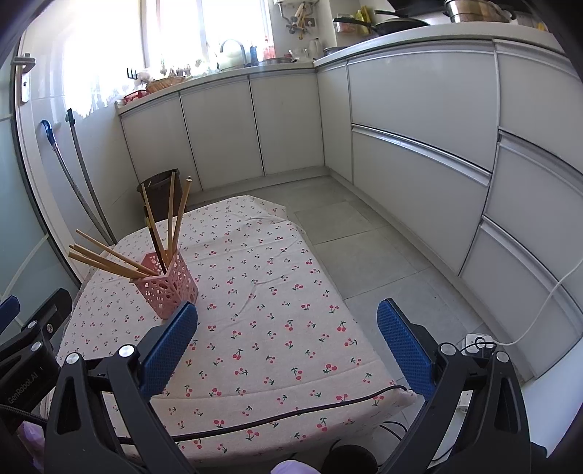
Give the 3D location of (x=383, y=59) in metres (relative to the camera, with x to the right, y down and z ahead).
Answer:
(0.336, -0.637, 0.539)

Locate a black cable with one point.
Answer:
(292, 414)

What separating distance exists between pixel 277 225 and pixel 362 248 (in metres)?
0.442

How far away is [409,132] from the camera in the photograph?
596mm

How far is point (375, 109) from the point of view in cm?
72.4

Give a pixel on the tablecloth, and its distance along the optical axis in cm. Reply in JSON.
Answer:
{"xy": [277, 299], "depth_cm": 36.3}

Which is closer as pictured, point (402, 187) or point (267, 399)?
point (267, 399)

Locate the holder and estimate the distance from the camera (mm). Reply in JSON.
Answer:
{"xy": [168, 286], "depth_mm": 302}

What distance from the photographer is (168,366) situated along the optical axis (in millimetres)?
72

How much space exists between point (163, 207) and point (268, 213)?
0.765 meters

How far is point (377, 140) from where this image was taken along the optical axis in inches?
31.19

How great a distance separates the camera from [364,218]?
101.8 cm

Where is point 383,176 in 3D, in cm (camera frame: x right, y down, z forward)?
(39.3, -26.5, 83.5)

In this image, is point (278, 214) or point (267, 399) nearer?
point (267, 399)

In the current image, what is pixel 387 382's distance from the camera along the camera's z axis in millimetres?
220

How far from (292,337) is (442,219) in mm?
577

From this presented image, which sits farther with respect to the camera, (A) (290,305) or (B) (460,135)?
(B) (460,135)

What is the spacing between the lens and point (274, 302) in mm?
359

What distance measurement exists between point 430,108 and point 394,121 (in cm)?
19.3

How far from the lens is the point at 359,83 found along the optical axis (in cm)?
74.4
